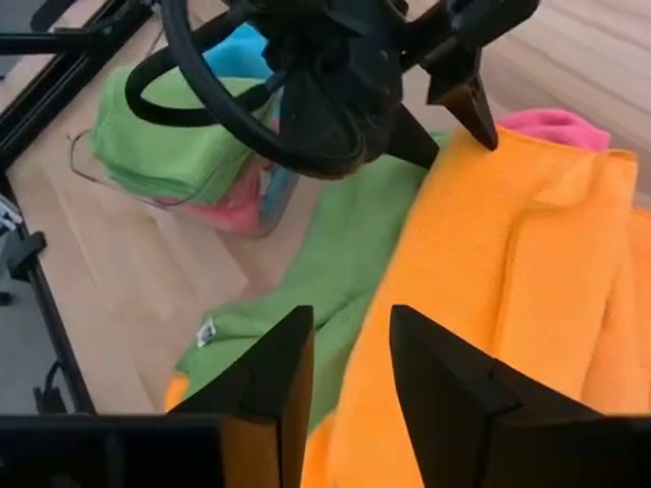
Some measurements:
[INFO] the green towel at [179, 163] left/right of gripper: Left.
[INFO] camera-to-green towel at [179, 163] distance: 32.5 centimeters.
